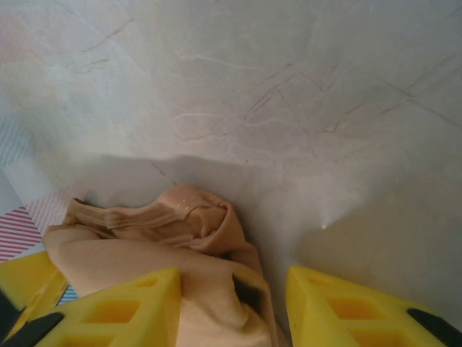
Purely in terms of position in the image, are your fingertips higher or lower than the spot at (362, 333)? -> higher
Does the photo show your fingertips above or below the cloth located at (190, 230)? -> below
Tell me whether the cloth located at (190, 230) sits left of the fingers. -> yes
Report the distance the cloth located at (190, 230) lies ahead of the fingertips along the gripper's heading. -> 1.1 inches
